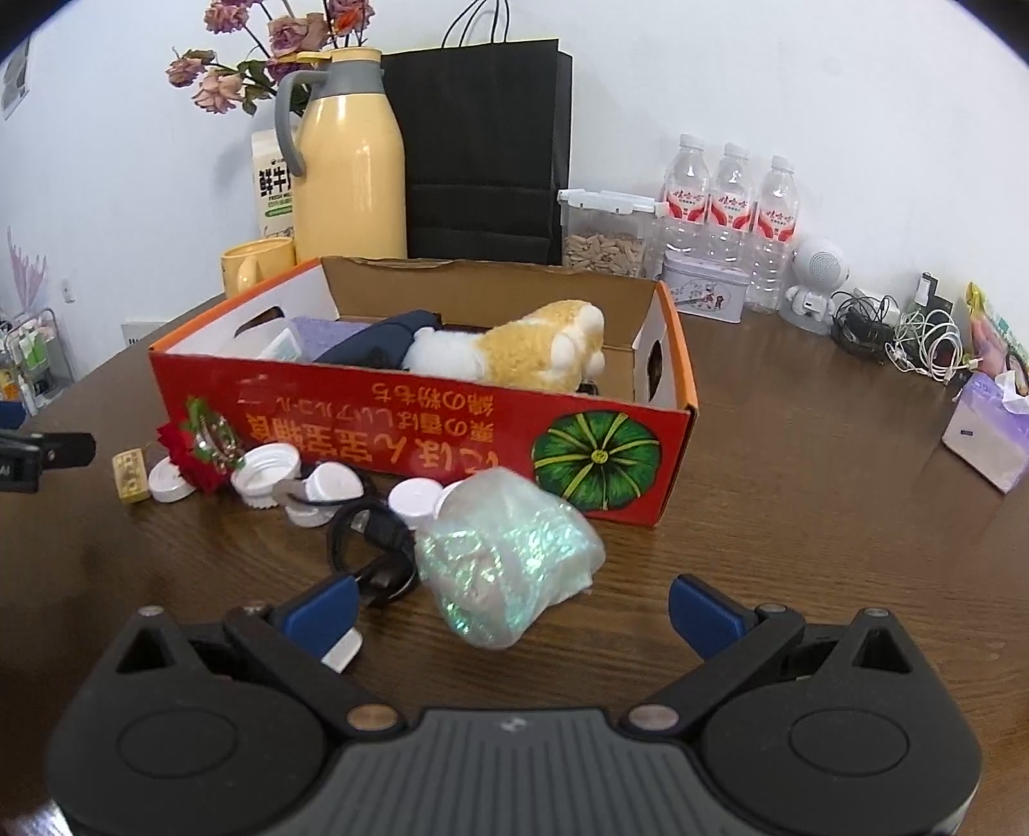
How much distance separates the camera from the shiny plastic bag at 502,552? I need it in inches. About 6.1 inches from the camera.
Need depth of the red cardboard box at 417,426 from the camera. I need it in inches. Close to 9.0 inches.
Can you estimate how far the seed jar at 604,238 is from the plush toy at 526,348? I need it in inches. Somewhere around 13.7 inches.
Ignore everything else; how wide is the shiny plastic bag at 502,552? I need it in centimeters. Just about 5.7 centimeters.
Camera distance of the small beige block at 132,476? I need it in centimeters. Its depth is about 22.7 centimeters.
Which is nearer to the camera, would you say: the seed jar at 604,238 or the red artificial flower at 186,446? Looks like the red artificial flower.
